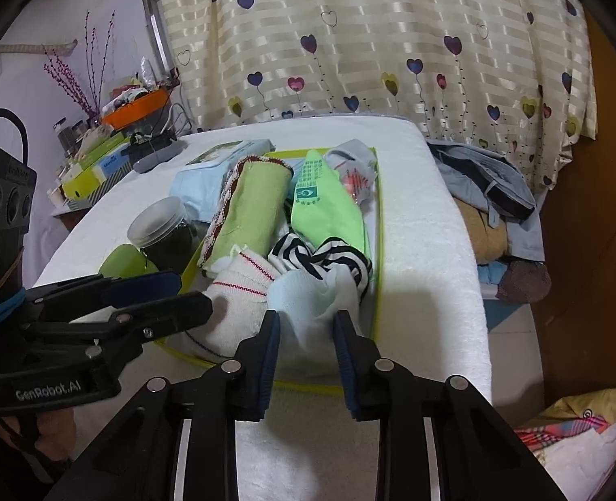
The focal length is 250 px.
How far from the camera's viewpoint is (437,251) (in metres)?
0.205

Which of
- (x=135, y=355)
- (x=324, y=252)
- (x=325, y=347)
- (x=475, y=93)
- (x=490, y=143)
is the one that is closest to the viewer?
(x=135, y=355)

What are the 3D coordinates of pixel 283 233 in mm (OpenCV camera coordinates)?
(-20, -14, 212)

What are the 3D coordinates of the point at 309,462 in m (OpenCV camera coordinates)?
(0.001, 0.126, 0.109)

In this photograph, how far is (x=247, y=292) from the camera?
145mm

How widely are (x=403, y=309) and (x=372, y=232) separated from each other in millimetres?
75

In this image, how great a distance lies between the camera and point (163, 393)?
5.9 cm

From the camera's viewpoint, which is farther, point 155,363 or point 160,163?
point 160,163

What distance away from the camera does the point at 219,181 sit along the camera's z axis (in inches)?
9.90

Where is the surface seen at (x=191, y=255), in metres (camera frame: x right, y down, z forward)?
(-0.122, 0.005, 0.241)

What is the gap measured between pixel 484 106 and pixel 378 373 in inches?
32.71

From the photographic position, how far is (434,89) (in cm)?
54.3

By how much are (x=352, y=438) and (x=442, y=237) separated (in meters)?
0.189

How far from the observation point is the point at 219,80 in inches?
24.06

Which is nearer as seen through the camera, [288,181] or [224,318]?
[224,318]

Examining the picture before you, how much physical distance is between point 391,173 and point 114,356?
335mm

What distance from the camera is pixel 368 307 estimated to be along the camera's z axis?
0.535 feet

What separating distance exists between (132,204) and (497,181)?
0.777 meters

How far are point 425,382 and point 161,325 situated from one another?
11.2 cm

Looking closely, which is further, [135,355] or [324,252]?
[324,252]

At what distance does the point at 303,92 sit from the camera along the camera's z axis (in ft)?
2.144

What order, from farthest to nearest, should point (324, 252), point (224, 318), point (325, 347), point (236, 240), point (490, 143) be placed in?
point (490, 143)
point (236, 240)
point (324, 252)
point (224, 318)
point (325, 347)

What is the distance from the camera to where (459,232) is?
21.5 centimetres
